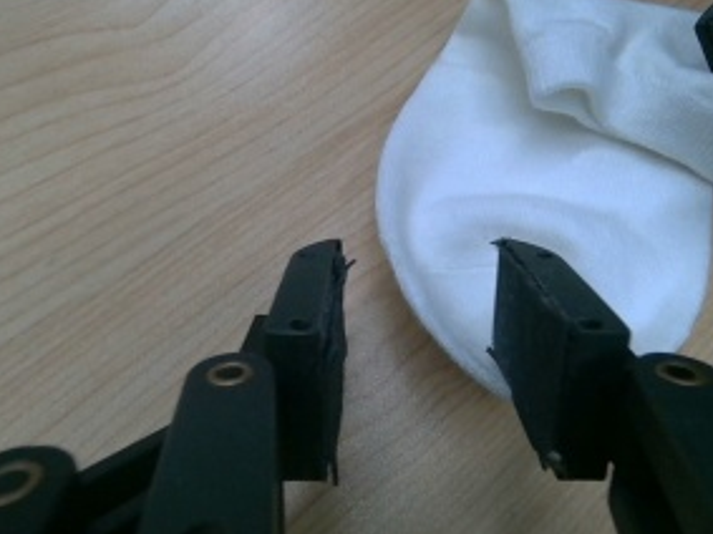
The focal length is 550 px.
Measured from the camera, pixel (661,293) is 10 centimeters away.
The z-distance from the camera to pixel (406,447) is 11 centimeters.
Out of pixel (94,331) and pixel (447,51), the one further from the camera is pixel (447,51).
